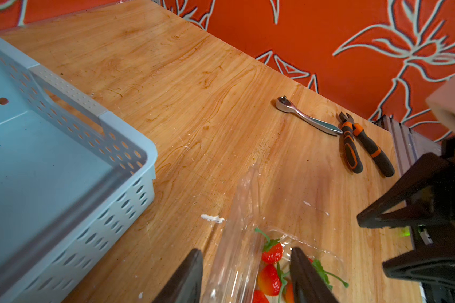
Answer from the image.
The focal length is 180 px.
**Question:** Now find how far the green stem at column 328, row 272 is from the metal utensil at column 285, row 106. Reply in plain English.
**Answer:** The real-world distance between the metal utensil at column 285, row 106 and the green stem at column 328, row 272 is approximately 26.3 cm.

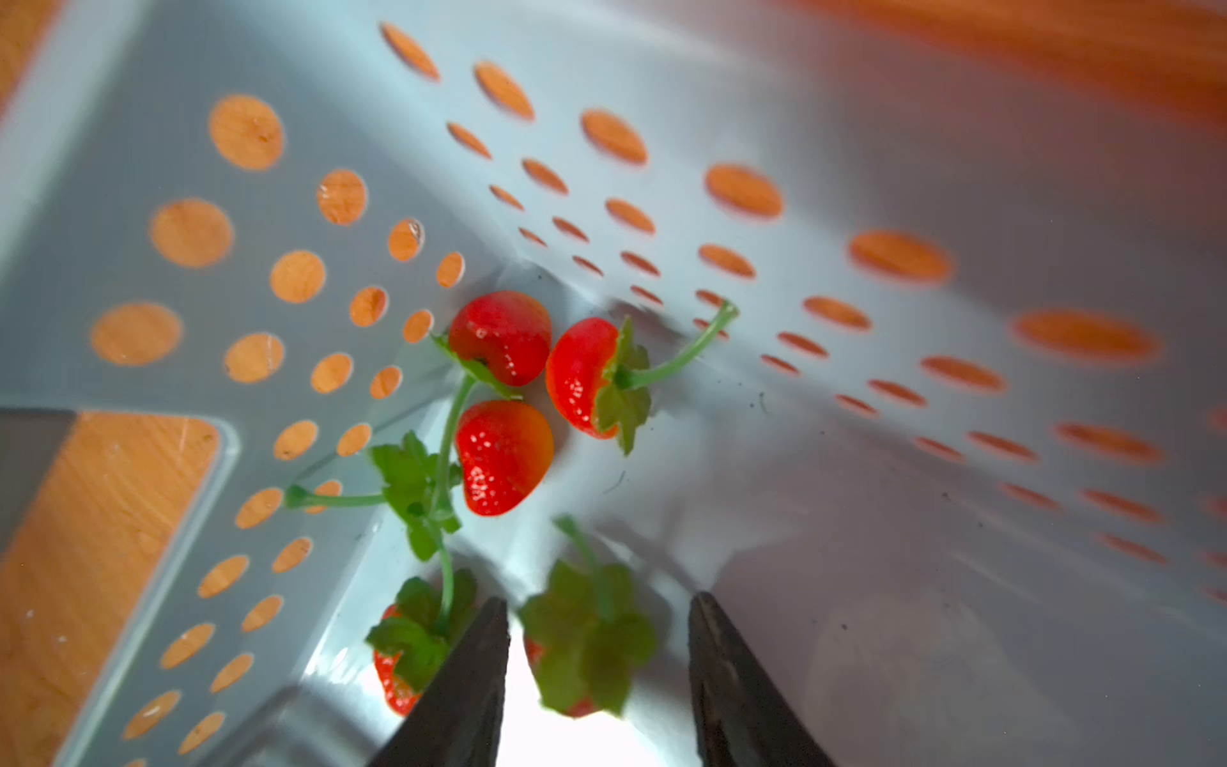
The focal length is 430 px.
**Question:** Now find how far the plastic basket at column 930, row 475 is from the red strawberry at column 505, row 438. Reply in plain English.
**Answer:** The real-world distance between the red strawberry at column 505, row 438 and the plastic basket at column 930, row 475 is approximately 9.5 cm.

